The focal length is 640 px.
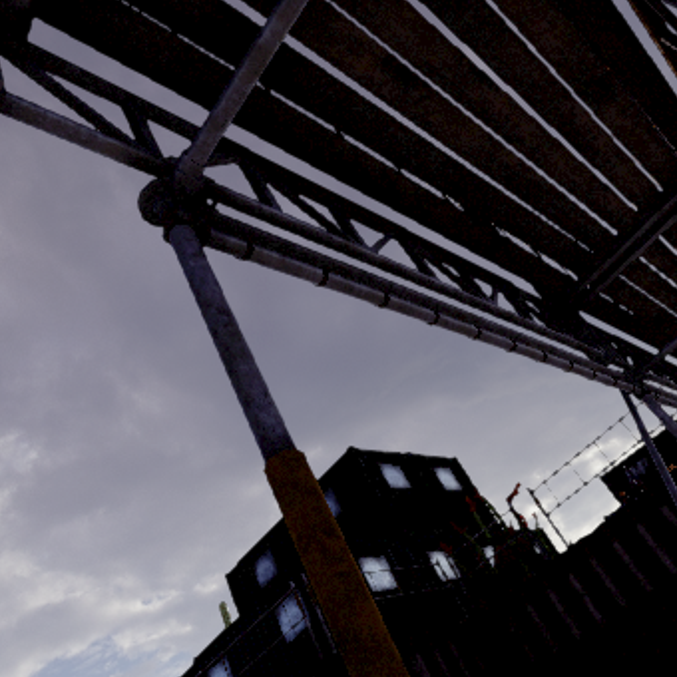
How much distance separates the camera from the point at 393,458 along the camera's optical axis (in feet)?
56.7

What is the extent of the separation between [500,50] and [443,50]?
0.99ft

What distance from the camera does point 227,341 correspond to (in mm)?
1595

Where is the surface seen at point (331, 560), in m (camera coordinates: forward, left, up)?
(1.22, 0.01, -0.43)

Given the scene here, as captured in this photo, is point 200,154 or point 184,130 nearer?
point 200,154

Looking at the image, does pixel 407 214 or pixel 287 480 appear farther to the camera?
pixel 407 214

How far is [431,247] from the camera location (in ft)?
11.2

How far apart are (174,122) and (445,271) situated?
5.18ft

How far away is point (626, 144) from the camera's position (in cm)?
365

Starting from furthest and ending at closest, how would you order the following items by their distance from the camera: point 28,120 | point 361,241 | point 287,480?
point 361,241 → point 28,120 → point 287,480

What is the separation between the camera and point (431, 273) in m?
3.05

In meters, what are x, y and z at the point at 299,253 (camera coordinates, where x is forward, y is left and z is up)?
(2.36, 0.14, 0.31)

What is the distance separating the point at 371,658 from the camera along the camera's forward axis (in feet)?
3.64

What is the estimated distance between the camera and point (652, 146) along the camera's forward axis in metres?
3.76

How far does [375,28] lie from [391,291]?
1037mm

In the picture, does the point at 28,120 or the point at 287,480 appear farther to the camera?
the point at 28,120

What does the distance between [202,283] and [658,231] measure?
377cm

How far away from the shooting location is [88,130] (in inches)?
71.1

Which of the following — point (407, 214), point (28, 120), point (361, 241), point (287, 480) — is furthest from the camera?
point (407, 214)

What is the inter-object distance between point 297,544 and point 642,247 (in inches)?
159

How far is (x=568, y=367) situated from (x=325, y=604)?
2.96m

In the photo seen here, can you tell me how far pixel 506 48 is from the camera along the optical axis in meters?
2.85

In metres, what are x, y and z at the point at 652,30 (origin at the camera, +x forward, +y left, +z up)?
(2.99, -1.46, 1.43)
